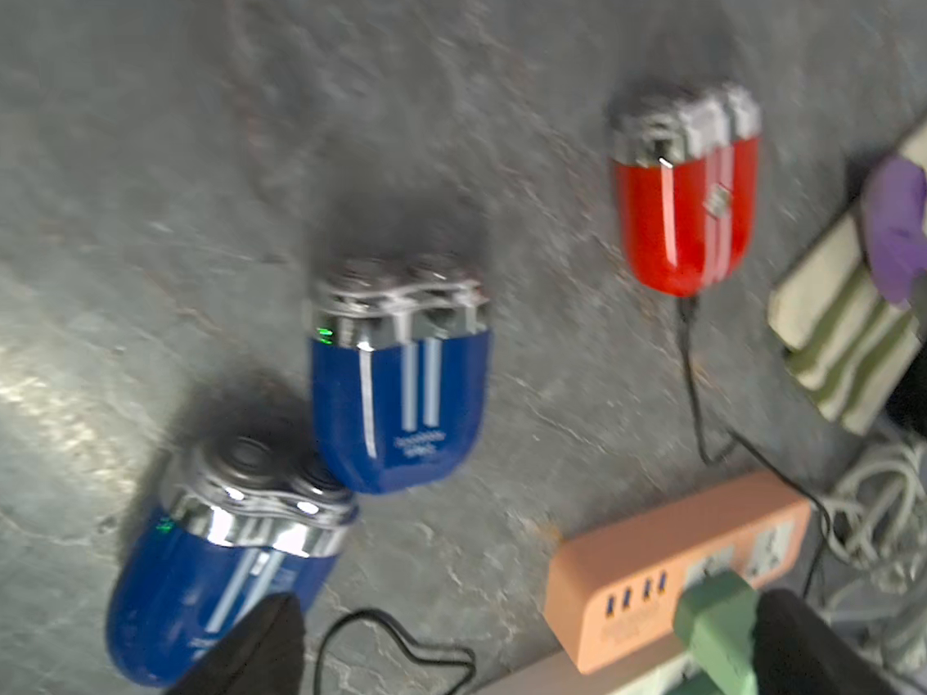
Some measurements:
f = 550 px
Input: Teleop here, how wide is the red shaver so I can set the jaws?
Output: About 5.1 centimeters.
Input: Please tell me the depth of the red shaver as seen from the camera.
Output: Maybe 18.4 centimeters.
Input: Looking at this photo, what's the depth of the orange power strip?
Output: Its depth is about 25.3 centimeters.
